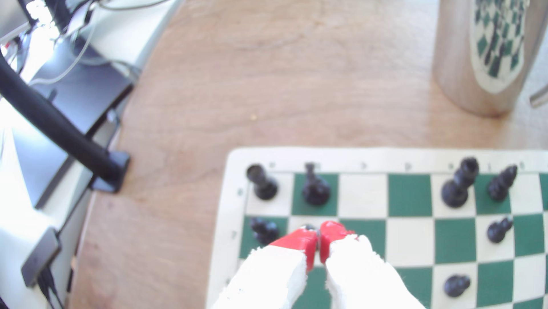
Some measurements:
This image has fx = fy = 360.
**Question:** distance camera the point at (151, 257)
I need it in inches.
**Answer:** 11.2 inches

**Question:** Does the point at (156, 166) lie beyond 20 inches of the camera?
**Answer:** No

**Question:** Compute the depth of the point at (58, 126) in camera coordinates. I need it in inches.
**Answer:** 10.0 inches

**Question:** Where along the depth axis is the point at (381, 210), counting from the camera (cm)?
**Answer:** 26.3 centimetres

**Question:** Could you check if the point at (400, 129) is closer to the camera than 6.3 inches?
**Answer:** No

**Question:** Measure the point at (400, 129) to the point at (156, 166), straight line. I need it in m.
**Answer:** 0.231 metres

